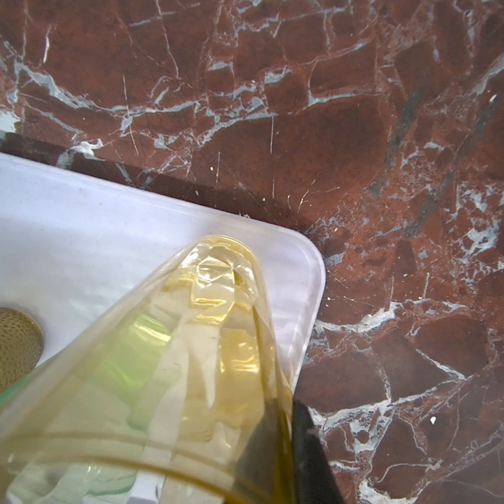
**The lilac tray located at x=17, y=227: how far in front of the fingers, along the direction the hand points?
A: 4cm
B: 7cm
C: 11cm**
C: 11cm

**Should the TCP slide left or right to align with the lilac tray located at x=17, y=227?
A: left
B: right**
A: left

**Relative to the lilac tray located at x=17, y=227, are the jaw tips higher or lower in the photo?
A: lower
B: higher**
A: lower

